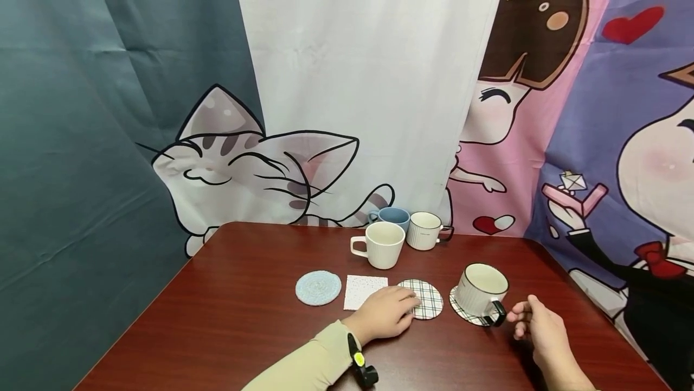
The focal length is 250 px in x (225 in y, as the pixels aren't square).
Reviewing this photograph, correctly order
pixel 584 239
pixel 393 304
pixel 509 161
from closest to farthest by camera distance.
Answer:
pixel 393 304 < pixel 584 239 < pixel 509 161

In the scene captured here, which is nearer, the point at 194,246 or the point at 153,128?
the point at 153,128

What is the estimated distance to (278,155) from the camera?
681mm

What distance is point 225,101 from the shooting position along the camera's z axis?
1.899 feet

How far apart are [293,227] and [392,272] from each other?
369 mm

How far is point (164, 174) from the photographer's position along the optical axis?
62.3 centimetres

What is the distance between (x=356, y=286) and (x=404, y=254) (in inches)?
7.29

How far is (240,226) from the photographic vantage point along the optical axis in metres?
0.84

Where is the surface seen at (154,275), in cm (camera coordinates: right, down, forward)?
(-44.0, 19.9, 57.2)

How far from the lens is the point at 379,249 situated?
0.63 metres

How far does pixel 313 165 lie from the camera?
0.70 m

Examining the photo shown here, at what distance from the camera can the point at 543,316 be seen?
0.43 m

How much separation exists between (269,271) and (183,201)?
1.000 feet

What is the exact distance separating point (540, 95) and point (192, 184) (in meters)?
0.88

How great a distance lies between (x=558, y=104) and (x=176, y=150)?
90.4cm

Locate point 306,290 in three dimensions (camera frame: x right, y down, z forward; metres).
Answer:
(-0.099, 0.245, 0.592)

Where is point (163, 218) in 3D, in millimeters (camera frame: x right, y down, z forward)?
(-420, 57, 574)

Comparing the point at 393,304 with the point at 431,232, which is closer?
the point at 393,304

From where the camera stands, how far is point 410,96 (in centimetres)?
58.4

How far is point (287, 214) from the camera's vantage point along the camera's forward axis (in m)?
0.80

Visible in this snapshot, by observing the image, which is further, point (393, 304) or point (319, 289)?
point (319, 289)

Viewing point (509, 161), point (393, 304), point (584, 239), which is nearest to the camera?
point (393, 304)

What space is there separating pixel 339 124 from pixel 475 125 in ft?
1.08
